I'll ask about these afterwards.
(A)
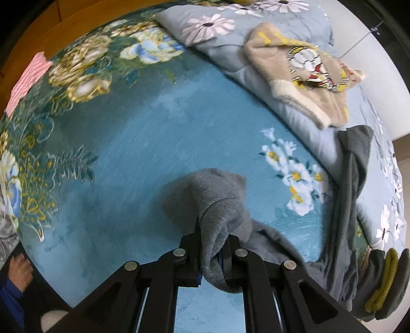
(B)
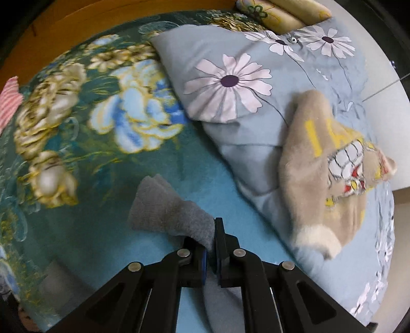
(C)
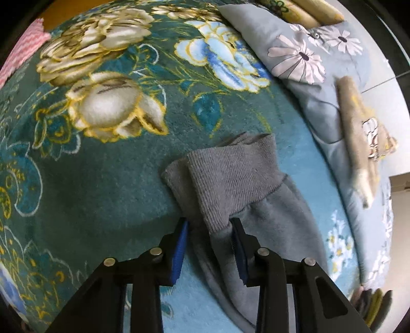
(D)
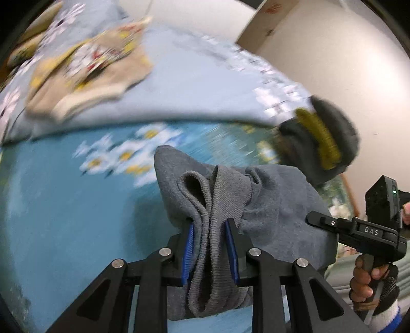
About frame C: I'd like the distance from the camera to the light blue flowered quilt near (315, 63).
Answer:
About 20.5 cm.
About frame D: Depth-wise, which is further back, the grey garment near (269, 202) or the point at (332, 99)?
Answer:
The point at (332, 99).
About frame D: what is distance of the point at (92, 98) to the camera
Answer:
About 23.5 cm.
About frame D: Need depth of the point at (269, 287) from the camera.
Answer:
About 5.3 cm.
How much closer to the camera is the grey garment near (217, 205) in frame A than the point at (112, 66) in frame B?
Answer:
11.5 cm.
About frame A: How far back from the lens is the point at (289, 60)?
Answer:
About 27.2 cm.
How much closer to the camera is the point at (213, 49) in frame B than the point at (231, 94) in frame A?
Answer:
8.0 cm.
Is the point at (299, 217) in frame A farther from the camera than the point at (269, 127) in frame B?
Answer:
Yes.
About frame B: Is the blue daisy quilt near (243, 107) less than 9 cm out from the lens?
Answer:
No.
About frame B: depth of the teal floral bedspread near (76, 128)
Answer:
About 19.6 cm.
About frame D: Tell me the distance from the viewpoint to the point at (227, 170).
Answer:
About 15.4 cm.
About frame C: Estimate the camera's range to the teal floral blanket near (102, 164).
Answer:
About 12.4 cm.
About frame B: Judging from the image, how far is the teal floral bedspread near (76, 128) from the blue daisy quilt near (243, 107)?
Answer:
About 28.6 cm.
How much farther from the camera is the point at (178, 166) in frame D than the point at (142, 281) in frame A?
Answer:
9.3 cm.
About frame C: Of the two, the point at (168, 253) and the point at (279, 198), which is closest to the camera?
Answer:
The point at (168, 253).
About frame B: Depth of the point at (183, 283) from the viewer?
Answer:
About 6.4 cm.
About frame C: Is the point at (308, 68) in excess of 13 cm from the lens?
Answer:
Yes.
